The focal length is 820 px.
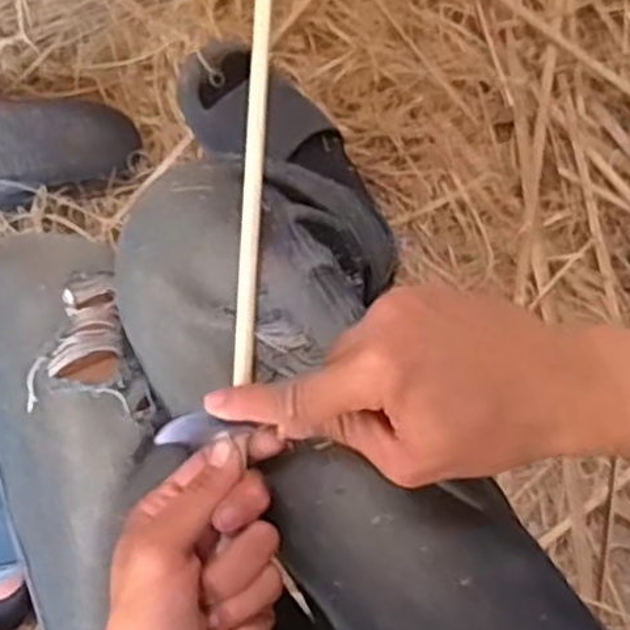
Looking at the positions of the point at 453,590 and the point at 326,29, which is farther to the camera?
the point at 326,29

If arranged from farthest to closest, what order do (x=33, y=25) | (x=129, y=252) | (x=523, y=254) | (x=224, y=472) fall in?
(x=33, y=25) > (x=523, y=254) > (x=129, y=252) > (x=224, y=472)

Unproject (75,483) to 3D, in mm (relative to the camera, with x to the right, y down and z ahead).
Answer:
(-123, 87, 419)

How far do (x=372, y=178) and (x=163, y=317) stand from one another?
23.21 inches

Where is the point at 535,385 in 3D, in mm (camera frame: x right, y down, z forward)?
(91, 29, 339)

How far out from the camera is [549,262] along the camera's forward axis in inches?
36.04

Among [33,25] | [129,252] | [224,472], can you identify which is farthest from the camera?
[33,25]

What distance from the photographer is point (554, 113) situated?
955 mm

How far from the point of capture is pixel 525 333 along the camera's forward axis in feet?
1.19

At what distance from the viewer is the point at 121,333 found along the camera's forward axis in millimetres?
439

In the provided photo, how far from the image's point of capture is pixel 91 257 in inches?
18.37

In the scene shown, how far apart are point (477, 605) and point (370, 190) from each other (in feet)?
2.03

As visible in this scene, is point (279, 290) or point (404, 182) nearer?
point (279, 290)

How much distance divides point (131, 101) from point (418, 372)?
0.78 meters

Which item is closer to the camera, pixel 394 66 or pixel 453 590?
pixel 453 590

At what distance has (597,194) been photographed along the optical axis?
3.074ft

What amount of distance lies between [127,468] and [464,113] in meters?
0.68

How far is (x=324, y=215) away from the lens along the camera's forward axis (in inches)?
17.85

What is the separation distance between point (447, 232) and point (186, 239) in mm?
585

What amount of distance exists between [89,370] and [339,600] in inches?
7.08

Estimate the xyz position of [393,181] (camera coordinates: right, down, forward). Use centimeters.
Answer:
(8.9, -15.1, 95.1)

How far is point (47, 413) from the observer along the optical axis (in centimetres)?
42.5

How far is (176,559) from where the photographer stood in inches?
14.21
